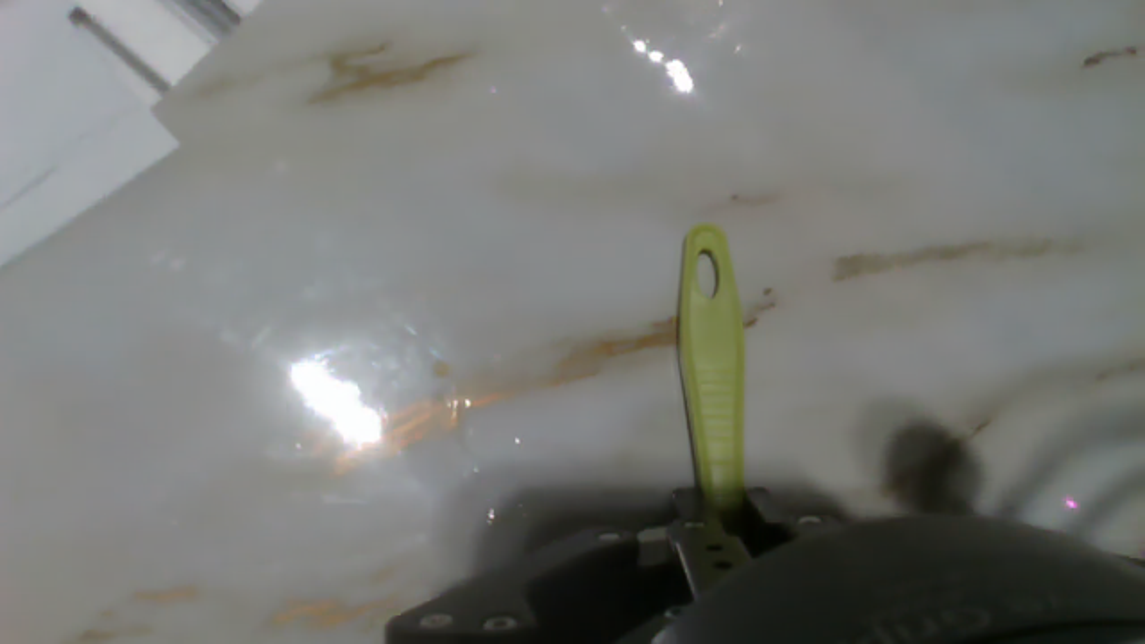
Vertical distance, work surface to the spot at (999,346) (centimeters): 0.0
